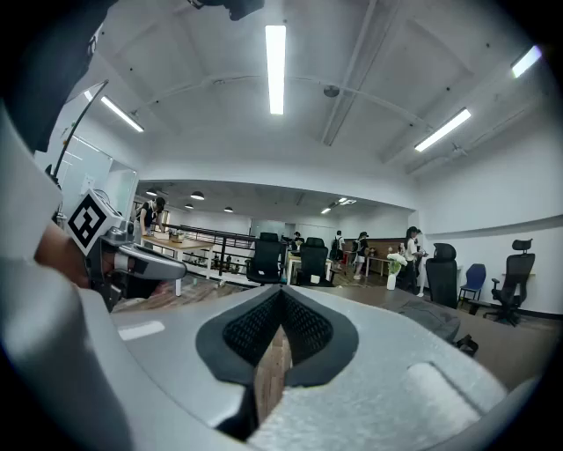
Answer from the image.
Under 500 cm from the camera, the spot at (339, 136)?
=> Yes.
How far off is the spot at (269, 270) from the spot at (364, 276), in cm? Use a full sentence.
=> The vector from the spot at (364, 276) to the spot at (269, 270) has a length of 348.2 cm.
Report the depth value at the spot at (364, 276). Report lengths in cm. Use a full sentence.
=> Relative to the camera, the spot at (364, 276) sits at a depth of 374.6 cm.
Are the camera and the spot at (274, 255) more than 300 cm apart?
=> No.
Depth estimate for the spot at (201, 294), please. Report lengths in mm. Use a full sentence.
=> In camera coordinates, the spot at (201, 294) has a depth of 1667 mm.
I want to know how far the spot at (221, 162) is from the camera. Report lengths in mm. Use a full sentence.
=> The spot at (221, 162) appears at a camera distance of 2624 mm.
